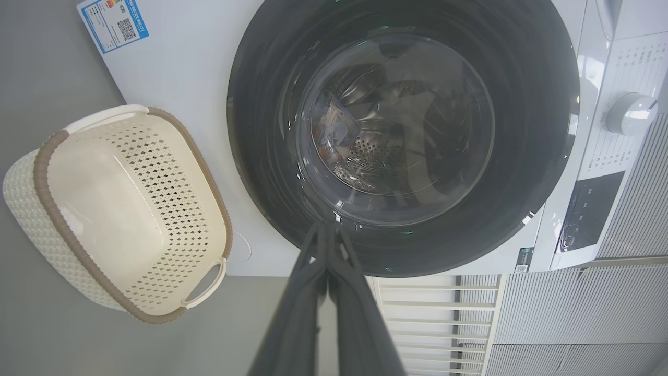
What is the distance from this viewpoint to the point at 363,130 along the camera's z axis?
0.414 m

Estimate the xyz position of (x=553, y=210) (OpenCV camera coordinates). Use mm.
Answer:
(344, 45, 390)

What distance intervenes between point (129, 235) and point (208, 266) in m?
0.148

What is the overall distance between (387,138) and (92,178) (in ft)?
1.562

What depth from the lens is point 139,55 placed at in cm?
38.9

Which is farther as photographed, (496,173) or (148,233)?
(148,233)

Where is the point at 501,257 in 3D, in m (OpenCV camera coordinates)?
(0.300, 0.137, 0.451)

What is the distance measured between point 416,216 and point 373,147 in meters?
0.136

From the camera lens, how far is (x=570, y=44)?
0.269 metres

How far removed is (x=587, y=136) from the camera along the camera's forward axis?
1.085ft

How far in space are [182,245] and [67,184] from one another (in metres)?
0.208

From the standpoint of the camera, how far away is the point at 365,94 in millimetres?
389

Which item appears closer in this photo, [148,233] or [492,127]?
[492,127]

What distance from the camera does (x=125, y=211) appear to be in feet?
1.439

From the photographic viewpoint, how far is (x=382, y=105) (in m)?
0.392

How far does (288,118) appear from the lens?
0.376 metres

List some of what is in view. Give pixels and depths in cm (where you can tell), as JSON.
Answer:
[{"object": "ribbed grey wall", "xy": [574, 324]}, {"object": "white knob", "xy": [629, 112]}, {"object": "dark control panel", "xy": [590, 208], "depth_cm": 38.4}, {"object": "steel drum", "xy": [368, 157], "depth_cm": 43.3}]
